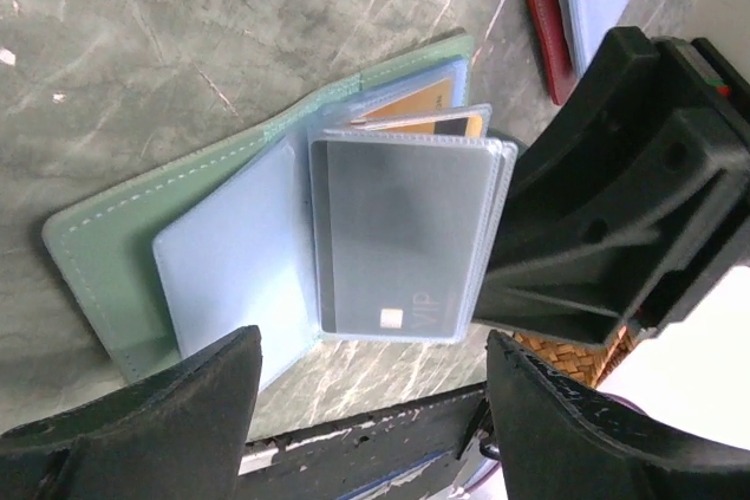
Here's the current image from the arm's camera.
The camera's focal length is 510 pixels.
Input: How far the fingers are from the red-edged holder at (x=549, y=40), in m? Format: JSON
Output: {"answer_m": 0.175}
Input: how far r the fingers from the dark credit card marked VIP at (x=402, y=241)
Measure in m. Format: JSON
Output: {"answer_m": 0.039}
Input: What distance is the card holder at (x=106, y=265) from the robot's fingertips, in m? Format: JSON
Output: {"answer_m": 0.074}
